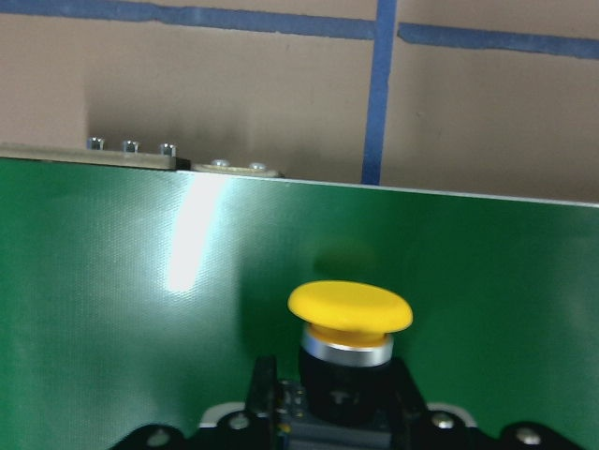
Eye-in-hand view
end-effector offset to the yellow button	right by 0.2cm, then up by 3.3cm, then back by 2.2cm
